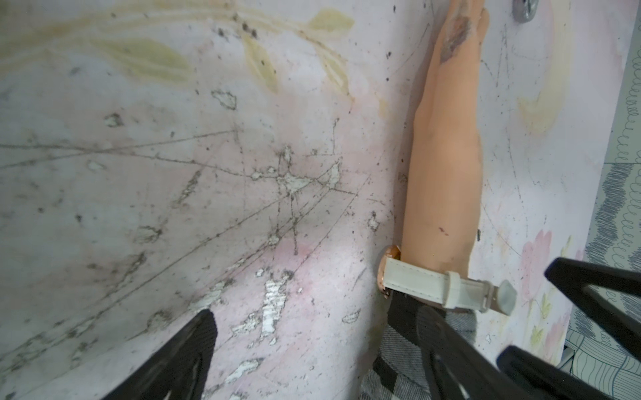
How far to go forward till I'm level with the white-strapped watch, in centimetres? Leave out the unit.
2.5
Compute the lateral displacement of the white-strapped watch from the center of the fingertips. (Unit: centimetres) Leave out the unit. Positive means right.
7.0
